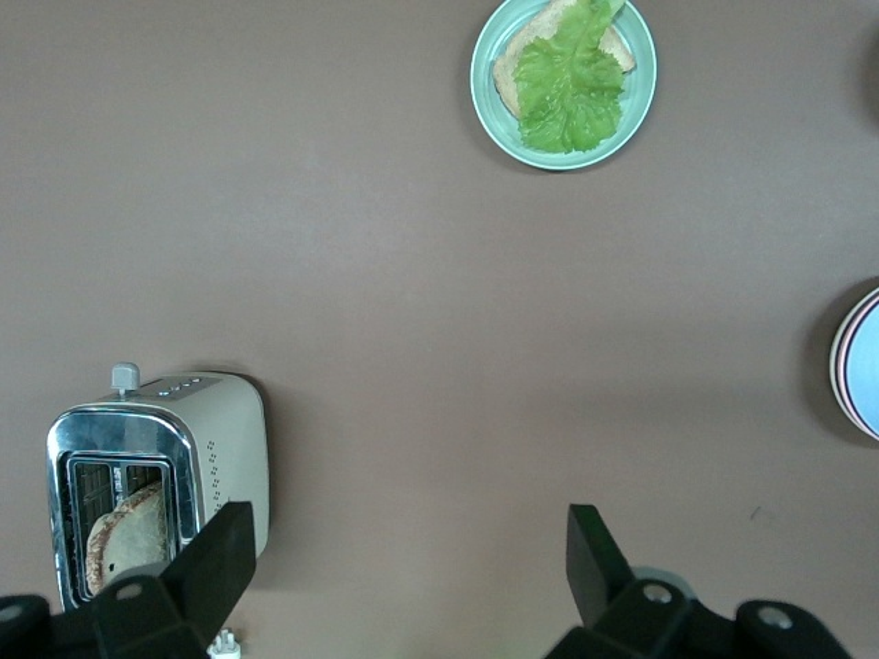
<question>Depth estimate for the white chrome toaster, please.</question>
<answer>19.5 inches</answer>
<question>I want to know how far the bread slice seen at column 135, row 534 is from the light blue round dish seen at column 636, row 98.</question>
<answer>26.5 inches</answer>
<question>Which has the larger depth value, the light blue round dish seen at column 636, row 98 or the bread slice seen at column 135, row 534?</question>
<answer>the light blue round dish</answer>
